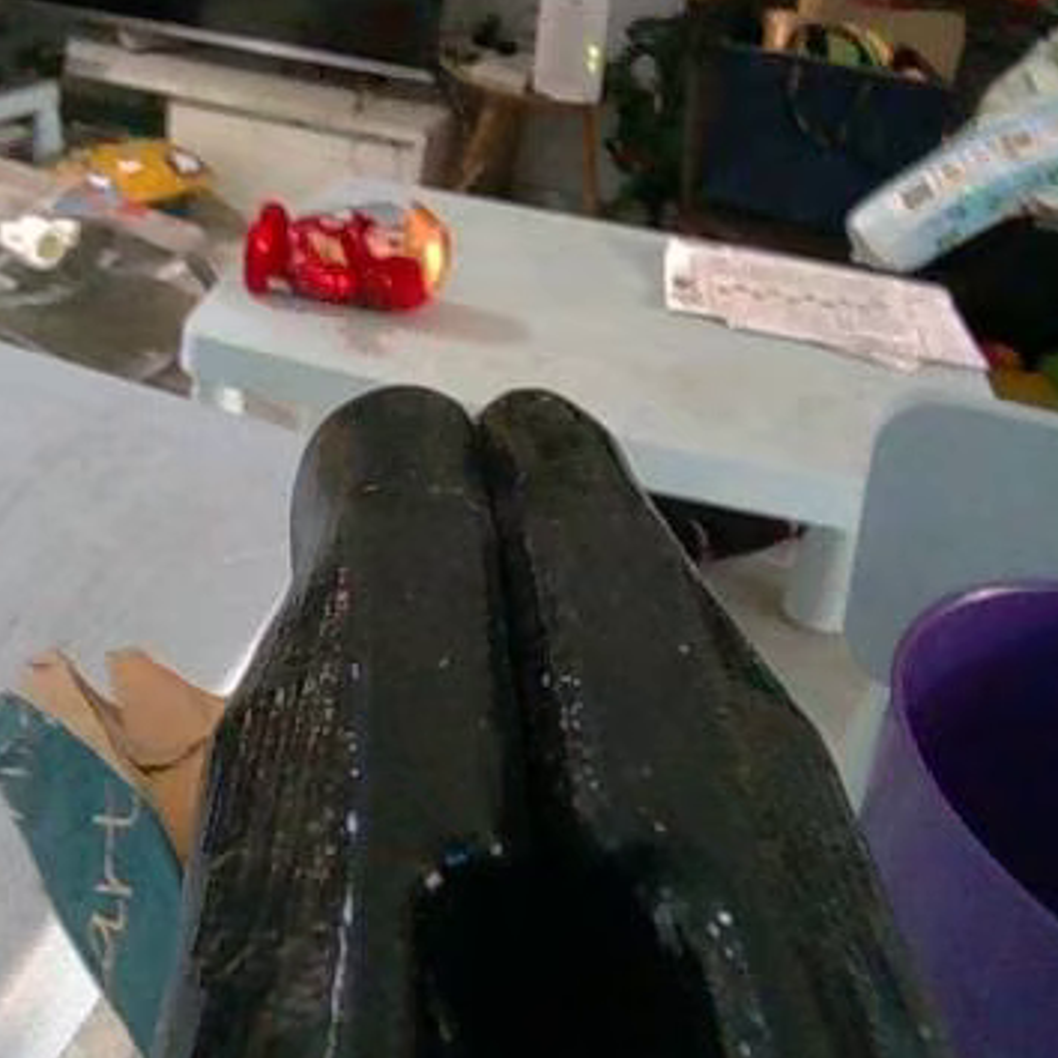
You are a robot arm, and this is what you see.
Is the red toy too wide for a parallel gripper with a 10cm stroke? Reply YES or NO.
NO.
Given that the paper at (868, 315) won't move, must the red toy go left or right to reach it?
Right.
